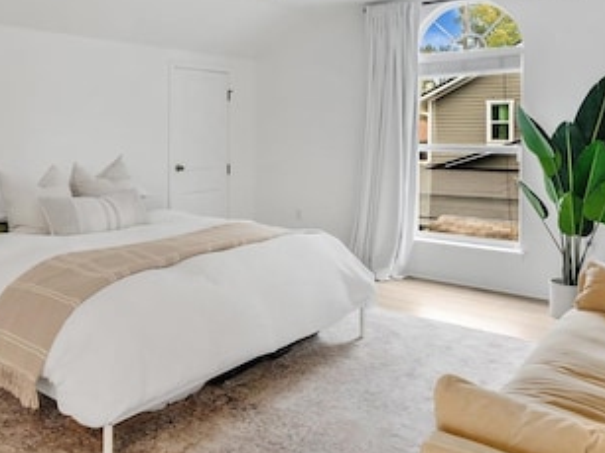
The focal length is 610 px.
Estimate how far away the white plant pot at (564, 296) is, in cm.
421.5
